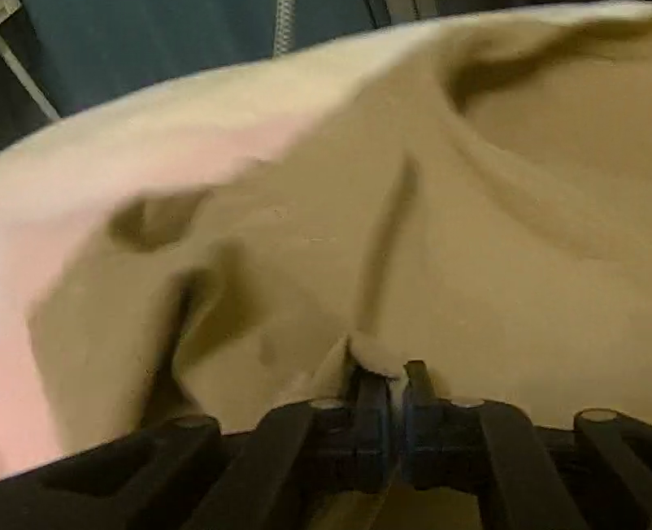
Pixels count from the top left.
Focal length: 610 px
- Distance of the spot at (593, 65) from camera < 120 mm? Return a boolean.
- False
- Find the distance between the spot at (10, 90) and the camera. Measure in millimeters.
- 1543 mm
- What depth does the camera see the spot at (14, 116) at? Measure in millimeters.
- 1586 mm
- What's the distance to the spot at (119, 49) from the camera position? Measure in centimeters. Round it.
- 145 cm
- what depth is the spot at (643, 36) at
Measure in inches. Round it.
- 8 in
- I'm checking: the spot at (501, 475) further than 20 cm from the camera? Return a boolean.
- False
